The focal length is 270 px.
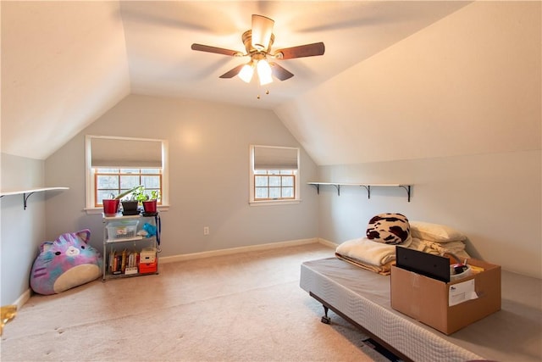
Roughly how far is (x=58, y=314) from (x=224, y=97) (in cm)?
315

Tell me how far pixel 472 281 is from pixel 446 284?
256 mm

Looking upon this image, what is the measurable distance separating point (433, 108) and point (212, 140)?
3007 mm

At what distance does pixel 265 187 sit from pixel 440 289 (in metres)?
3.56

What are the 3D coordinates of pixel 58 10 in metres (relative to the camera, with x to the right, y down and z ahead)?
(-1.17, -0.94, 1.47)

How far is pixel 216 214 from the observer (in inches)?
168

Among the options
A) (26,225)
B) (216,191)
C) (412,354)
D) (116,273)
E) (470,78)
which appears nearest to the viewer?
(412,354)

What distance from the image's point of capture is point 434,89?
99.3 inches

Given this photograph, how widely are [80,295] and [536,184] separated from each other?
180 inches

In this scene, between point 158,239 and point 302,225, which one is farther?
point 302,225

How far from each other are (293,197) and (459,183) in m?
2.69

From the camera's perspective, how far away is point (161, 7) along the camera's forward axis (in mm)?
1905

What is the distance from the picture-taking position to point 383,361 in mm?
1822

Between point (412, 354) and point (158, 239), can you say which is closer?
point (412, 354)

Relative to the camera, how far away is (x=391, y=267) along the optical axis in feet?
5.71

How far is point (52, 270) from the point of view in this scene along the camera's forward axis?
287 cm

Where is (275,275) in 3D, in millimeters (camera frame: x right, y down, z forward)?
(60, 1214, 3434)

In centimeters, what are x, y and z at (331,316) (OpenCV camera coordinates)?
(55, 123, 241)

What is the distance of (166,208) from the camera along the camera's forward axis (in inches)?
155

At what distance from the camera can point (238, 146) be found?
4.43m

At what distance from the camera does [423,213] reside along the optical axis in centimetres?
335

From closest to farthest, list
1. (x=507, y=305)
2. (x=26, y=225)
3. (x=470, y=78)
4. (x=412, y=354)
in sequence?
(x=412, y=354), (x=507, y=305), (x=470, y=78), (x=26, y=225)

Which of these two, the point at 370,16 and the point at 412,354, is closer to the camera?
the point at 412,354
